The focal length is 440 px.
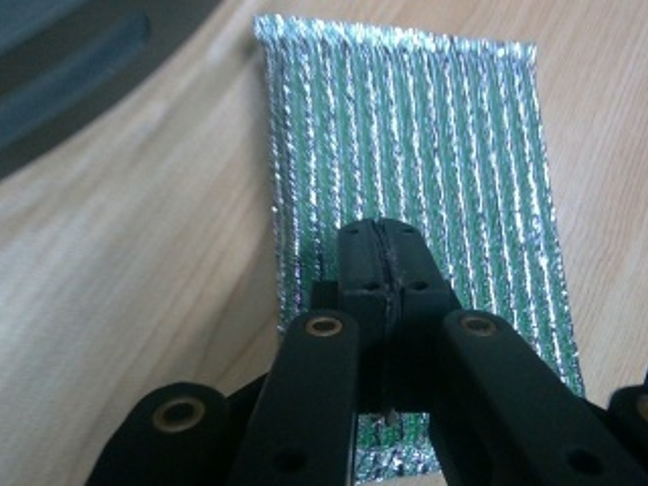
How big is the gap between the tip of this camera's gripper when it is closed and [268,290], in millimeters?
31

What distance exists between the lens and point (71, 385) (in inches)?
4.33

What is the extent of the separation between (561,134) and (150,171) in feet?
0.464

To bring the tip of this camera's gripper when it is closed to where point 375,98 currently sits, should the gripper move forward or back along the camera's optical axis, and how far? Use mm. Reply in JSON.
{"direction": "forward", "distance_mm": 27}

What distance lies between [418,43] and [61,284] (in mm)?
130

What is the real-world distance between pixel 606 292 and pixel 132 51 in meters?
0.166

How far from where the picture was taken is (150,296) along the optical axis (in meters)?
0.118

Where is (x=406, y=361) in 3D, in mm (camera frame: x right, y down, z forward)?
(15, 22, 82)

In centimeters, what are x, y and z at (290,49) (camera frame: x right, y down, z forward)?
(-1.0, -6.0, 13.6)

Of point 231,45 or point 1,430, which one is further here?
point 231,45

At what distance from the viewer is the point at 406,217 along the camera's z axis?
0.445ft

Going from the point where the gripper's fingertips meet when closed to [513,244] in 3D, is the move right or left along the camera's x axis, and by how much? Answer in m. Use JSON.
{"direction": "right", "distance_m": 0.049}

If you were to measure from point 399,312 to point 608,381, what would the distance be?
0.348 feet

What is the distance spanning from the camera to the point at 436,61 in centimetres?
14.7

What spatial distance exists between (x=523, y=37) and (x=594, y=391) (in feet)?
0.425

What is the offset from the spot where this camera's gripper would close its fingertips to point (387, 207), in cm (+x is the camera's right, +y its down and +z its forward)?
(0.7, -1.8, 2.2)

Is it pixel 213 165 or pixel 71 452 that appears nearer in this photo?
pixel 71 452

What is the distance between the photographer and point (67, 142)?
0.121 m

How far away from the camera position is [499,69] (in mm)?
152

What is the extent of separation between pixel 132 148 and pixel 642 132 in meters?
0.184

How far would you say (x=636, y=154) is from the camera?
0.164m

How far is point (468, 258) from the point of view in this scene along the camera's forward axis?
13.7 centimetres

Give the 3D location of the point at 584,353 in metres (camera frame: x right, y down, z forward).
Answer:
(0.086, 0.036, 0.142)

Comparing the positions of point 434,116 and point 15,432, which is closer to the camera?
point 15,432

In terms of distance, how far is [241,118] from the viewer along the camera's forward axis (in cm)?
13.4
